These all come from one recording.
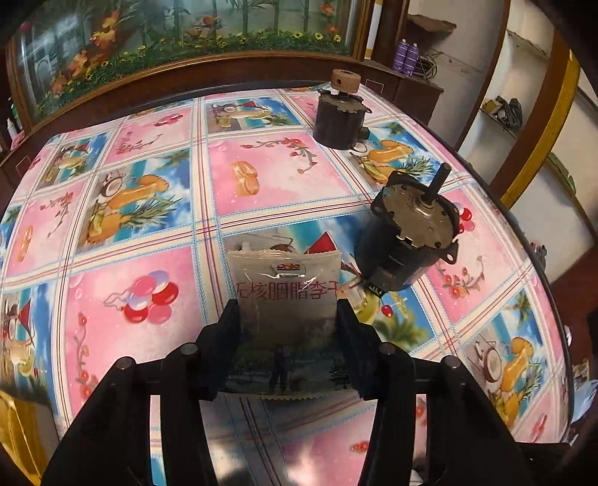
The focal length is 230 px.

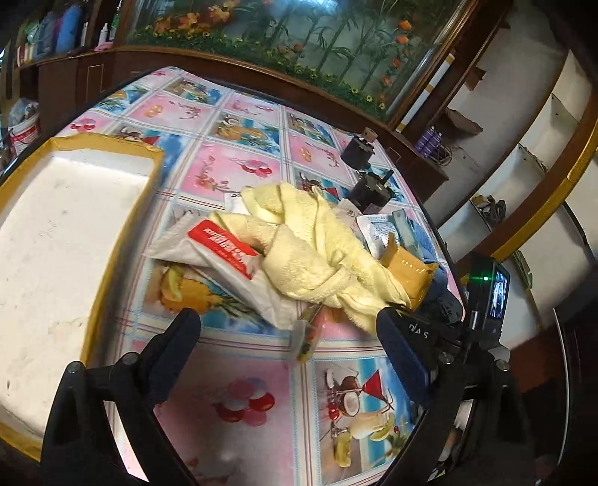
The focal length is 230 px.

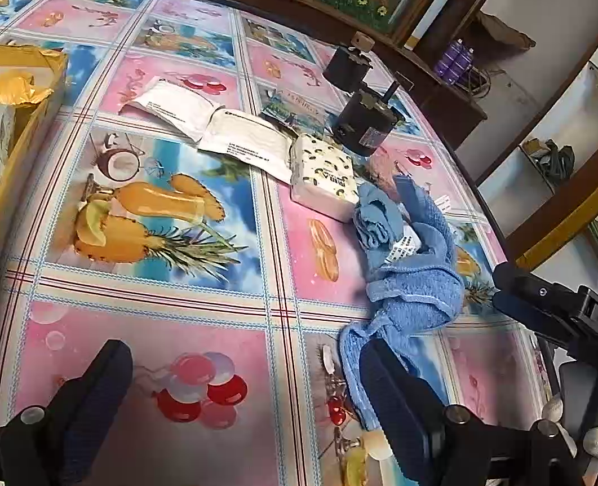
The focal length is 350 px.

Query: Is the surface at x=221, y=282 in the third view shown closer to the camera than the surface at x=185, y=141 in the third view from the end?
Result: Yes
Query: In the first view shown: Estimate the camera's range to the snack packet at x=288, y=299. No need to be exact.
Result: 10 cm
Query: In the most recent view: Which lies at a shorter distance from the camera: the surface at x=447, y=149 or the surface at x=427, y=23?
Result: The surface at x=447, y=149
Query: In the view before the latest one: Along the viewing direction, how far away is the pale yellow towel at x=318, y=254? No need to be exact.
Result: 20 cm
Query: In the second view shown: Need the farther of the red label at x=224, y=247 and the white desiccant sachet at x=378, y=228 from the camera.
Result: The white desiccant sachet
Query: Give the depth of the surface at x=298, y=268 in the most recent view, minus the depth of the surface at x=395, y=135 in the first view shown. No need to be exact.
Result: -4 cm
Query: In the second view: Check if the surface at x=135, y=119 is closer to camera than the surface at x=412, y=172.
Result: Yes
